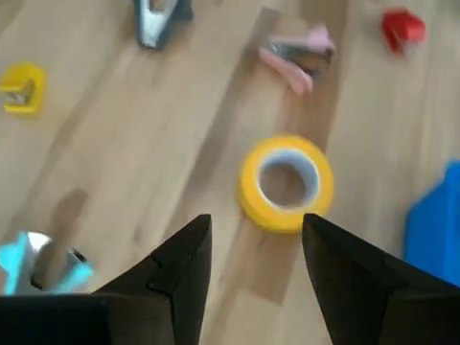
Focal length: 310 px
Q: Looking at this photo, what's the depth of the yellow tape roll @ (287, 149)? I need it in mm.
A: 206
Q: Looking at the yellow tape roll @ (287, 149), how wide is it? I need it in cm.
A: 6.1
